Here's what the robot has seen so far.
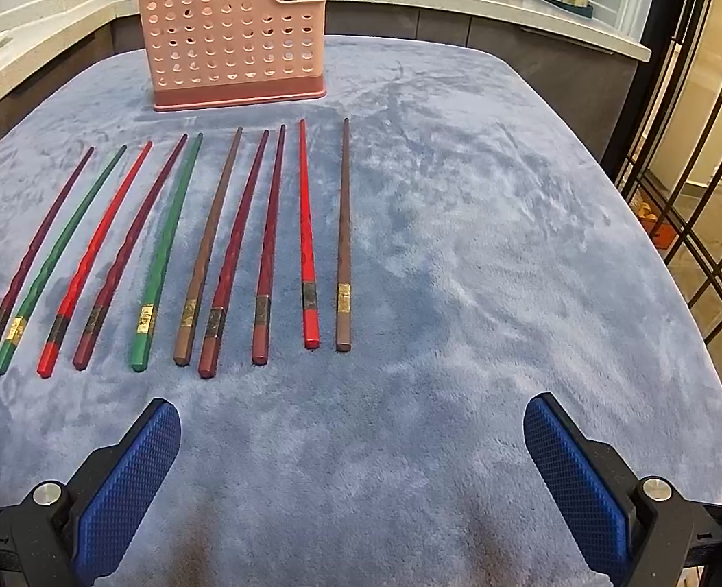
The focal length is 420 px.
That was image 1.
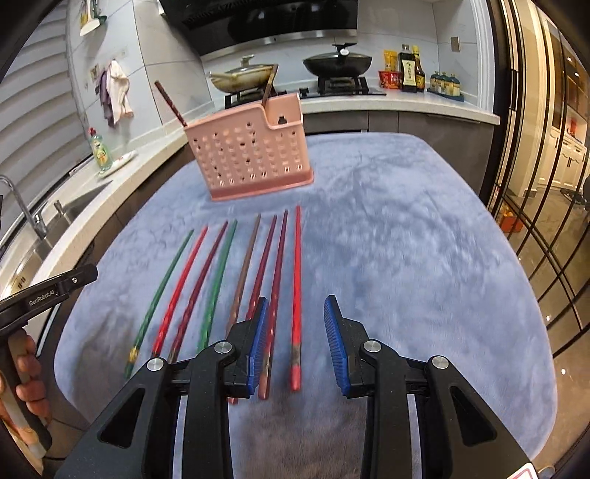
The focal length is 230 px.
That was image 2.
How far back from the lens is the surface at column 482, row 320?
15.2 cm.
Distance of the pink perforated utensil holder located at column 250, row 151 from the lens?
31.8 cm.
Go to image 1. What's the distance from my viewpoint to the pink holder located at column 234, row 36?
33.5 cm.
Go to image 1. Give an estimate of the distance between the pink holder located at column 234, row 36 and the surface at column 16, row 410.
35.6 cm.
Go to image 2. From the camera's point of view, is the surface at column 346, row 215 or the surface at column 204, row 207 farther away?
The surface at column 204, row 207.
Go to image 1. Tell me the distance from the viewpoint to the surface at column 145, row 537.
13.8 cm.
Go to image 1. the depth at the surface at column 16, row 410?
16.4 cm.
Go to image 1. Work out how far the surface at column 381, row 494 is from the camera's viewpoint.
16.2 cm.
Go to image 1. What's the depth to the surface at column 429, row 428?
18.3 cm.
